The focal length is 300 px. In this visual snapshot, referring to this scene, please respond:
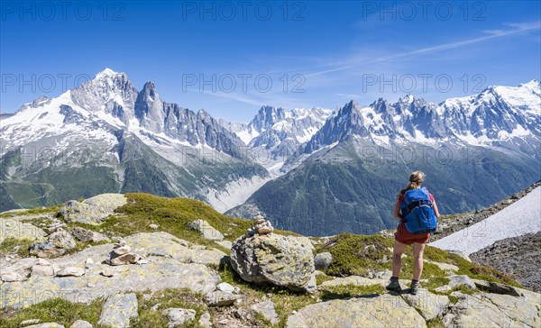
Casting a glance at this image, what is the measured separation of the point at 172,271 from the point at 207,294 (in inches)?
100

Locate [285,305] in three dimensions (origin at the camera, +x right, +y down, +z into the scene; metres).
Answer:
(0.59, 5.60, 11.81)

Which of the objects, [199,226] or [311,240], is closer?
[199,226]

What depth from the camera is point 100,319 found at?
9461 millimetres

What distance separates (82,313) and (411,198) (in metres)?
12.4

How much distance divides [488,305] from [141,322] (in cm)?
1353

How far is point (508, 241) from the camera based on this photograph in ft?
137

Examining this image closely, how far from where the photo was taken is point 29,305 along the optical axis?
9.65m

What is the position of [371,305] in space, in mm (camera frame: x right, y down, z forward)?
(3923, 5506, 11625)

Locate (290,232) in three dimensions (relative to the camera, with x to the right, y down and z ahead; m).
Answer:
(2.38, 8.09, 34.94)

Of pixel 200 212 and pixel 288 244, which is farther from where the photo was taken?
pixel 200 212

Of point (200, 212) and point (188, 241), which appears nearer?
point (188, 241)

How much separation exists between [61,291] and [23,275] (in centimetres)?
301

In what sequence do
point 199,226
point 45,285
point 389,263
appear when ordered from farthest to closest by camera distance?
point 199,226, point 389,263, point 45,285

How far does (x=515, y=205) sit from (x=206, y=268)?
68367 millimetres

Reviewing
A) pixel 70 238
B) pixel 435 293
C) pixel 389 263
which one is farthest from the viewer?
pixel 389 263

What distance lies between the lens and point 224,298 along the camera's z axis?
11.3 metres

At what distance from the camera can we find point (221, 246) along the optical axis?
22.5m

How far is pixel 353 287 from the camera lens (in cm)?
1477

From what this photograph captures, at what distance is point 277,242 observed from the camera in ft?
45.6

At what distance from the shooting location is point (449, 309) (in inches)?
478

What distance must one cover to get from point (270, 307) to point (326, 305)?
2218mm

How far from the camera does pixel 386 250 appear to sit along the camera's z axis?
2198cm
